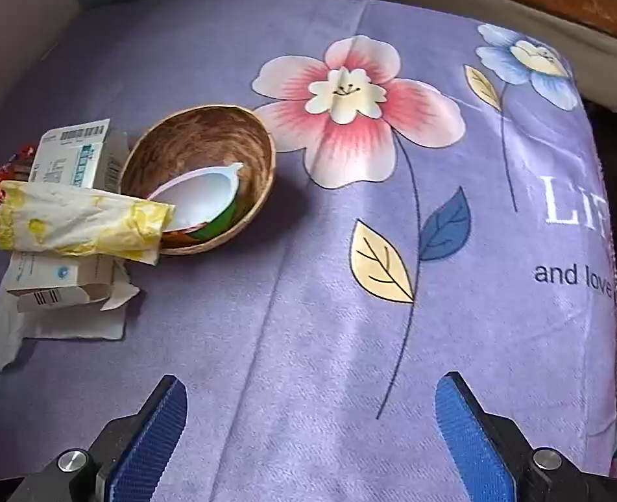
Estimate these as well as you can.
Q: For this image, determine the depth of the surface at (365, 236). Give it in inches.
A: Roughly 9.1 inches.
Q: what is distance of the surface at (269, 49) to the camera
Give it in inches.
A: Roughly 12.9 inches.
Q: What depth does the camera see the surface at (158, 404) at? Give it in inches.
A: Roughly 3.6 inches.
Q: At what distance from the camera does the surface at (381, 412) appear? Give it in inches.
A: Roughly 7.3 inches.
